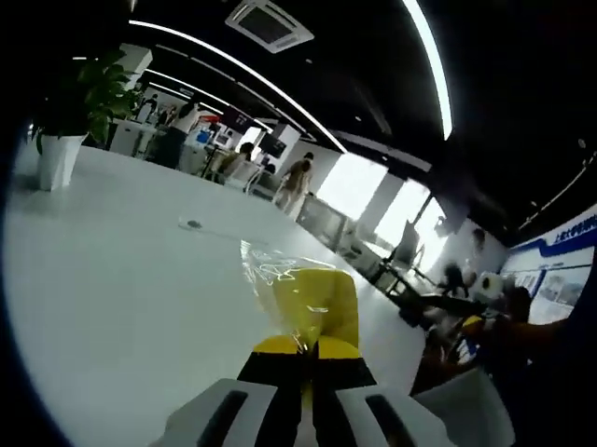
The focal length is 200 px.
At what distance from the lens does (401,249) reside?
0.915m

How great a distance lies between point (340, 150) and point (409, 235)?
490.0 centimetres

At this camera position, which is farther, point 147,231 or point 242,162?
point 242,162

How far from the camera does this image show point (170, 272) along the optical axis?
24.4 centimetres

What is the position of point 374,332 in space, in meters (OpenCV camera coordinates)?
(0.166, 0.231, 0.440)

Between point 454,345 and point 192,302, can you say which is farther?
point 454,345

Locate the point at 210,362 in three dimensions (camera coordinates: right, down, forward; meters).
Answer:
(-0.110, 0.136, 0.171)

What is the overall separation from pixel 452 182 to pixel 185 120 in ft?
9.002

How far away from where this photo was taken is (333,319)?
4.19 inches

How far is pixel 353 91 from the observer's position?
247.9 centimetres

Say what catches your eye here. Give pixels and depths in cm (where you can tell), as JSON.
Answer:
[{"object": "white table", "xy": [120, 279]}, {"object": "white pot", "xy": [58, 154]}, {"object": "yellow silicone block", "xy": [319, 304], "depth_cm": 10.5}]

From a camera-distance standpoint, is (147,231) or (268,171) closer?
(147,231)

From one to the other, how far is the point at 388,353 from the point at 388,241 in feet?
13.220

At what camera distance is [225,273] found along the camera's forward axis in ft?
1.103

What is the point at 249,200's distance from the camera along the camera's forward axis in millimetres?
921

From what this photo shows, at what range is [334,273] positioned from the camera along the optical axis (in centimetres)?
11.9

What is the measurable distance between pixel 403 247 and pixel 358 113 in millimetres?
3311

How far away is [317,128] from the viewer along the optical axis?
15.806ft
